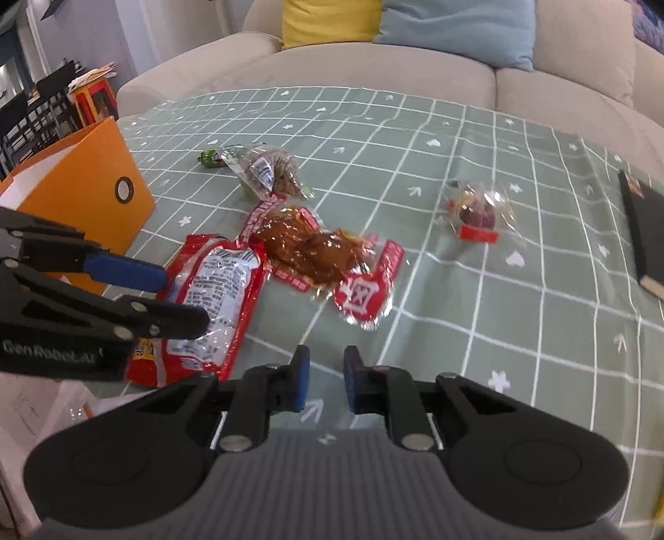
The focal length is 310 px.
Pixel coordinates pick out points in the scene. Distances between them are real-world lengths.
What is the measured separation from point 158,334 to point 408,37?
2.854 feet

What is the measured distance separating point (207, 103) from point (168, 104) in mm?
188

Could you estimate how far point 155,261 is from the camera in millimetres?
241

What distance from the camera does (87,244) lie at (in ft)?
0.463

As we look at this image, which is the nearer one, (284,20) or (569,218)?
(569,218)

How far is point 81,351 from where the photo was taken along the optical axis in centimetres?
7.5

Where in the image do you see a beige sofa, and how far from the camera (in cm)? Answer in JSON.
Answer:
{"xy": [373, 70], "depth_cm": 49.7}

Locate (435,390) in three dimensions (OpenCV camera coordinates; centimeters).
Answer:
(3.2, 3.3, 8.5)

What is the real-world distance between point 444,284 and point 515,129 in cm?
30.8

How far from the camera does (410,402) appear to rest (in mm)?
72

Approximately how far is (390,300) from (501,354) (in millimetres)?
75

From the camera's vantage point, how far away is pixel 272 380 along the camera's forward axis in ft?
0.292

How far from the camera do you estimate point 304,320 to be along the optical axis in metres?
0.189

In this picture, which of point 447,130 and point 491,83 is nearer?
point 447,130

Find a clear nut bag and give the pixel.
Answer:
(269, 170)

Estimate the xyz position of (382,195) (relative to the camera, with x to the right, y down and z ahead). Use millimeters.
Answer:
(46, -73, 255)

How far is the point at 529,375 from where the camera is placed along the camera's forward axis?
14.5cm

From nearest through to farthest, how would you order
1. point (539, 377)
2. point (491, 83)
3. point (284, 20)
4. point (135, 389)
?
point (539, 377) → point (135, 389) → point (491, 83) → point (284, 20)

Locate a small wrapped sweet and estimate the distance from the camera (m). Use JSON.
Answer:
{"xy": [477, 216], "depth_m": 0.191}

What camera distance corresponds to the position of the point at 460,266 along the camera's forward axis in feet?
0.650

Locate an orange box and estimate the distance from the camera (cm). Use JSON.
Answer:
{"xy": [83, 191], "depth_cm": 19.1}
